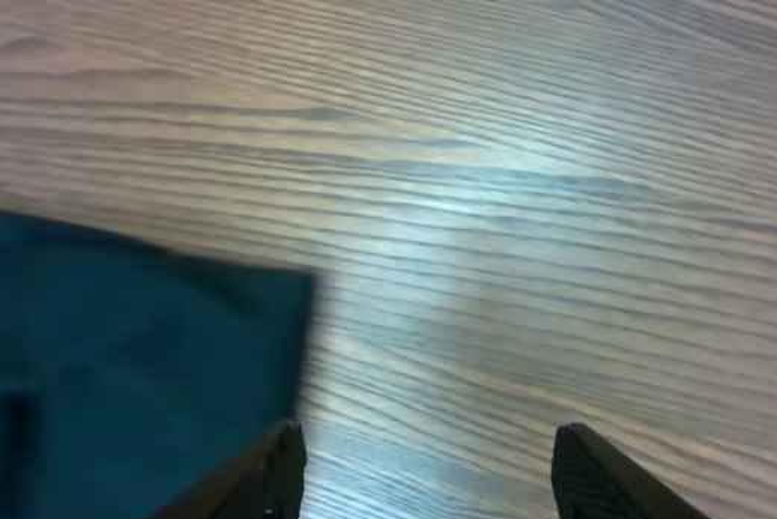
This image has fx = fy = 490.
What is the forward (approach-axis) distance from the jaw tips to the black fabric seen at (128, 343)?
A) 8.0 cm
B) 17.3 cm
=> B)
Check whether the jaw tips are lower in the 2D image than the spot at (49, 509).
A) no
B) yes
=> A)
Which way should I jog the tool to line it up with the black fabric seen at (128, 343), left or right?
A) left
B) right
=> A)
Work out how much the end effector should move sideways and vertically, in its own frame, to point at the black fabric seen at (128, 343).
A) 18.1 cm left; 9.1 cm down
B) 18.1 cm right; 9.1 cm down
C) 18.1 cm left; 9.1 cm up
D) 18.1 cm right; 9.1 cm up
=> A)
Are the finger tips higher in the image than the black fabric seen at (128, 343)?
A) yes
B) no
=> B)
